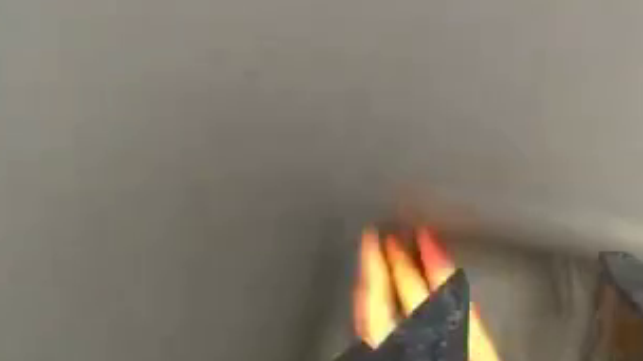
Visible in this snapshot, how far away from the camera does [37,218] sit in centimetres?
18.1

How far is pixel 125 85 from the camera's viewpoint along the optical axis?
0.599ft

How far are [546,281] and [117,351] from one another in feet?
0.411

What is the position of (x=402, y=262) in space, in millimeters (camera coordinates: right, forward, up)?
(24, 196, -24)

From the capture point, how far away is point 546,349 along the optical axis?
0.212 m

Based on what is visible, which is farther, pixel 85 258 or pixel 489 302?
pixel 489 302

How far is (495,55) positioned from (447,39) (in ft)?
0.055

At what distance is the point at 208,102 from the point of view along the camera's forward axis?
187 millimetres

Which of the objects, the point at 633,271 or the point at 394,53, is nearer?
the point at 633,271

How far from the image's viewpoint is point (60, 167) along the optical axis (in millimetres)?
181

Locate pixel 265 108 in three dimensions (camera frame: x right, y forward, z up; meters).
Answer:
(-0.014, 0.190, 0.019)

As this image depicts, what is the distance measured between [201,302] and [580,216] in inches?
4.69

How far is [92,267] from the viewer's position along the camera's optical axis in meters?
0.185

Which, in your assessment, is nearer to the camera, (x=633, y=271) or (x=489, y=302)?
(x=633, y=271)

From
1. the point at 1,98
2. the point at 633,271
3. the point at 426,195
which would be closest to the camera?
the point at 633,271

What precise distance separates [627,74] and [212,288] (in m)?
0.146

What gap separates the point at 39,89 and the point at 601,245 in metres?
0.170

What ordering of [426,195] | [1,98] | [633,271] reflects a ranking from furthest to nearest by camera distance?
[426,195] > [1,98] > [633,271]

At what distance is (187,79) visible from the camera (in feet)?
0.608

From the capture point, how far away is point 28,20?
17.7 centimetres

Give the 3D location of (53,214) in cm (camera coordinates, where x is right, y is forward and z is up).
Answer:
(-6.4, 18.2, -0.8)

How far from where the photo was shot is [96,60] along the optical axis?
18.1 centimetres

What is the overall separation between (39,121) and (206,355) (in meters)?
0.073
